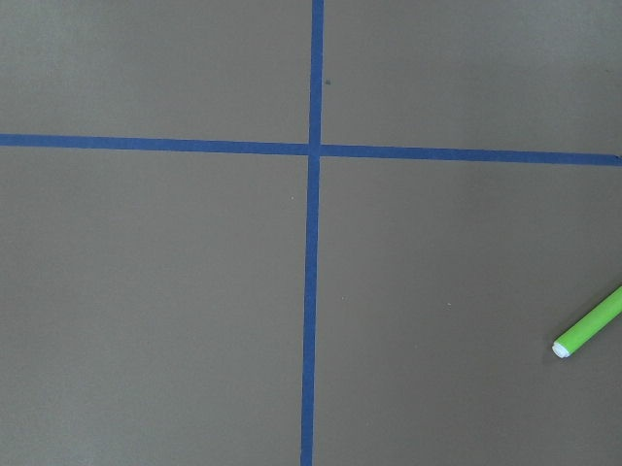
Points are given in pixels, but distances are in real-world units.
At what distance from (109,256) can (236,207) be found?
115 millimetres

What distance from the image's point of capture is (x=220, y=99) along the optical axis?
38.8cm

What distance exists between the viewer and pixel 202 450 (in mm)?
380

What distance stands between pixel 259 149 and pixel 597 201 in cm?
30.1

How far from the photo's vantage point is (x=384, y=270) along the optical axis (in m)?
0.389

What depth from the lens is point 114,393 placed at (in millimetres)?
379

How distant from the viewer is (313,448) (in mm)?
384

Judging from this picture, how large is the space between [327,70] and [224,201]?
0.473 feet

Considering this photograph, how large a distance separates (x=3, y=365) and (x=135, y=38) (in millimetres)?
299

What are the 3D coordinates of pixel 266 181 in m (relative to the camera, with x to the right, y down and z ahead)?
(-0.038, -0.046, 0.388)

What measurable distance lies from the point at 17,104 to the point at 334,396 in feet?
1.204

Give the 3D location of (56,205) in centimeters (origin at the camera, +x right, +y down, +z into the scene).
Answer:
(-21.5, -2.5, 38.1)

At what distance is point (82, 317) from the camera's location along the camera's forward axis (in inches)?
14.93

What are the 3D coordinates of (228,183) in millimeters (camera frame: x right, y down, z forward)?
(-70, -45, 386)

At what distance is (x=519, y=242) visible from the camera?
1.293ft

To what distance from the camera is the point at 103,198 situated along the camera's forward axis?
1.254 feet

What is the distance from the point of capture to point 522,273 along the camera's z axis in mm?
394

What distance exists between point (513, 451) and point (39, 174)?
47.1cm
